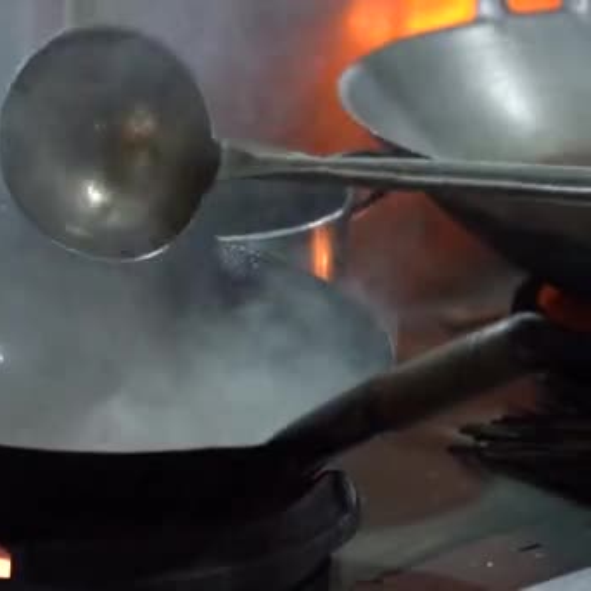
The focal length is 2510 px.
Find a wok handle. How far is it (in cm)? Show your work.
Pixel: (425, 386)
Edge pixels: (273, 444), (560, 330)
Apparent size = √((560 - 273)² + (444 - 330)²) = 309 px
Physical size ≈ 14.9 cm
Depth = focal length × physical size / apparent size = 2510 × 14.9 / 309 = 121.0 cm
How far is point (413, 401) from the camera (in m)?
1.21
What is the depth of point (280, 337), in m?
1.51
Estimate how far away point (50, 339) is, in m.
1.57
